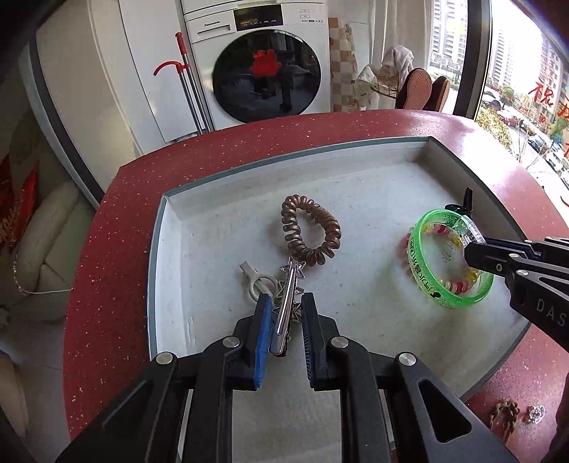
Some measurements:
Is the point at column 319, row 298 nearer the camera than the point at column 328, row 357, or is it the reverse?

The point at column 328, row 357.

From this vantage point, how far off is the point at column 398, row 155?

Approx. 20.1cm.

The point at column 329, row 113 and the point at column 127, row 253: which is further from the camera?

The point at column 329, row 113.

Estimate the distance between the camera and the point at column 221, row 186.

Approx. 17.7cm.

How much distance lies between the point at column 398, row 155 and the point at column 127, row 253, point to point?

Approx. 30.2cm.

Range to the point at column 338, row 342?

Approx. 7.5cm.

